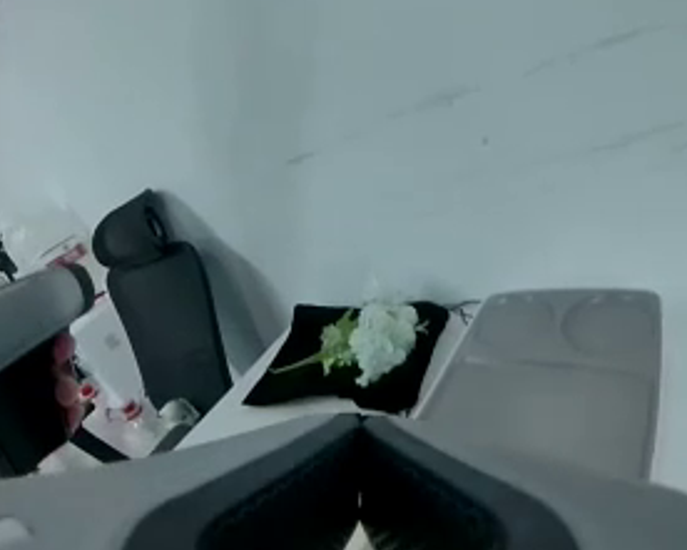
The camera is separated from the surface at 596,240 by 16 inches.
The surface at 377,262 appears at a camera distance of 25 inches.
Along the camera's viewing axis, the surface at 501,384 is 13 inches out.
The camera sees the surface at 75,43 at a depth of 29 inches.
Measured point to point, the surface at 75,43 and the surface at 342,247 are 35 inches apart.
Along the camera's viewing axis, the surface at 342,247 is 25 inches out.
